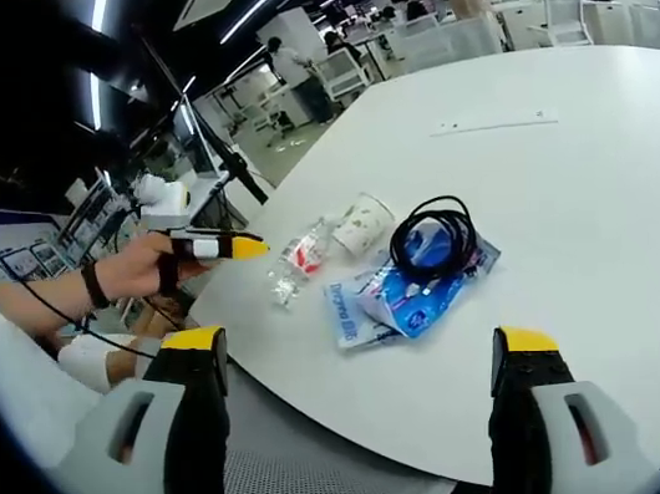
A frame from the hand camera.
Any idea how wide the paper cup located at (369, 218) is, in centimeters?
8.0 cm
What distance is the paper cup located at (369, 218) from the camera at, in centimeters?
37.2 cm
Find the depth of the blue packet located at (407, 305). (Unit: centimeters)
27.3 cm
